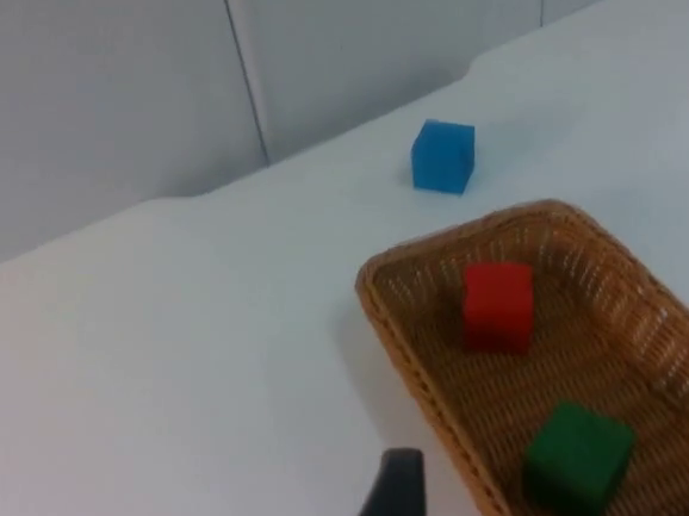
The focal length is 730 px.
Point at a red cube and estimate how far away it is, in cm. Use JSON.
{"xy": [497, 305], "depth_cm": 52.5}
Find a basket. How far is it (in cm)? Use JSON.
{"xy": [411, 356], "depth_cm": 49.6}
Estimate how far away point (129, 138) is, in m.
0.702
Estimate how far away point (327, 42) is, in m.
0.764
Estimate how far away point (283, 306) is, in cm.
62.8
